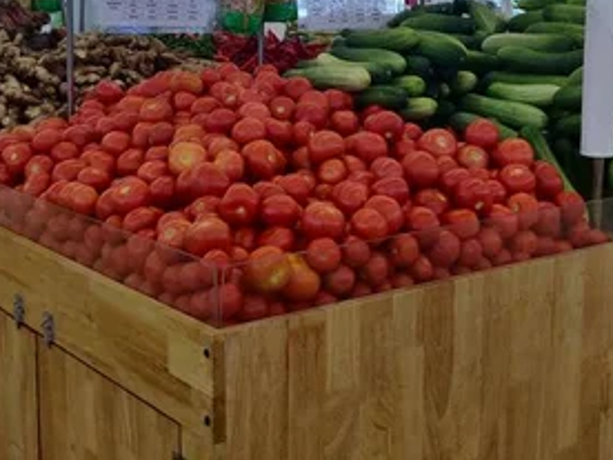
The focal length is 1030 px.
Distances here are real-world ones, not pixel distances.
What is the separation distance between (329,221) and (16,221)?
885mm

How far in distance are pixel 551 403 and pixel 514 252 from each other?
0.40m

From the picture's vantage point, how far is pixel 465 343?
7.40ft

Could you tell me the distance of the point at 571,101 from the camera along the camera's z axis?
8.92 feet

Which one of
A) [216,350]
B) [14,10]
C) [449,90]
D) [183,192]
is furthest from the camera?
[14,10]

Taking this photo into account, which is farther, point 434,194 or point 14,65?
point 14,65

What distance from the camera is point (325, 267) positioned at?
2.03m

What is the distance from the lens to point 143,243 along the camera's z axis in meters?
2.08

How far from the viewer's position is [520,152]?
2581 millimetres

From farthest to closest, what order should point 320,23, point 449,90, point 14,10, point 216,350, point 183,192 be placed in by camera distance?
point 14,10
point 320,23
point 449,90
point 183,192
point 216,350

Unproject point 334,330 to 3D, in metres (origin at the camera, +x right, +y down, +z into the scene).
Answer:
(0.05, 0.19, 2.00)

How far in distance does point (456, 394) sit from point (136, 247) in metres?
0.76

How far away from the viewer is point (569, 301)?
2.46 m

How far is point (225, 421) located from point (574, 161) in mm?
1375

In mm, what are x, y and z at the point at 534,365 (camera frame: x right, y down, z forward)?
(531, 314, 2416)

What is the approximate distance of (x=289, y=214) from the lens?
215cm

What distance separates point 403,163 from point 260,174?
36 centimetres

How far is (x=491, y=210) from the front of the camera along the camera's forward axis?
237cm

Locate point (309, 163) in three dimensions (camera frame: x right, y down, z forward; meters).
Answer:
(0.01, -0.16, 2.47)

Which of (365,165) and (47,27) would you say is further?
(47,27)

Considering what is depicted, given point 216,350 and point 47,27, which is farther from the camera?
point 47,27

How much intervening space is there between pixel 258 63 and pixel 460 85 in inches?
38.1

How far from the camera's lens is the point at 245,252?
2.07 m
